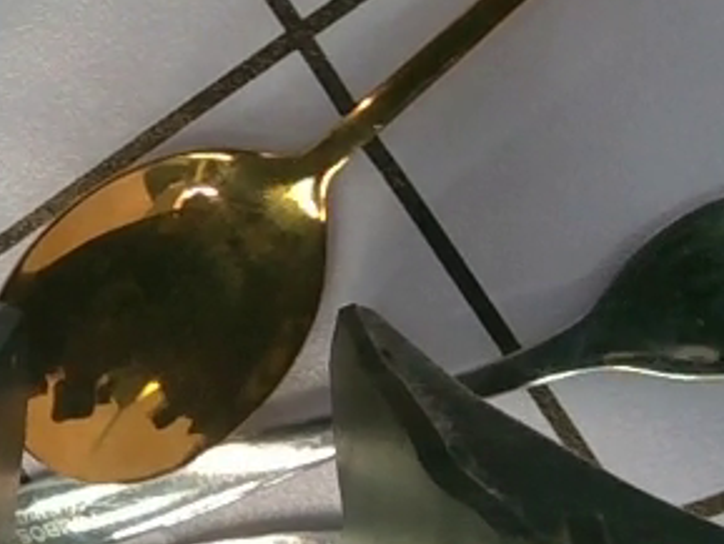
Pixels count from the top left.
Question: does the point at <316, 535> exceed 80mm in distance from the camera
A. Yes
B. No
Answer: A

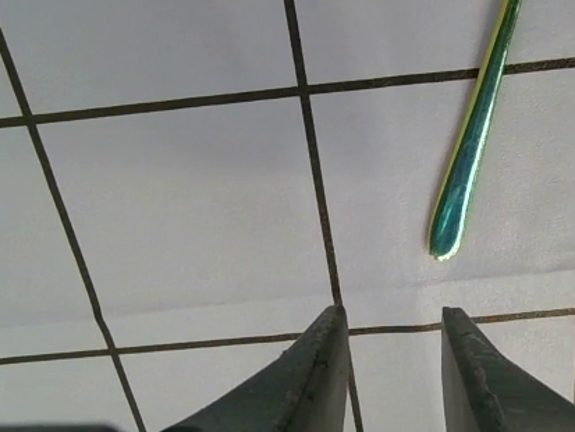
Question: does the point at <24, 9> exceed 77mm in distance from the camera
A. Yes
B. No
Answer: A

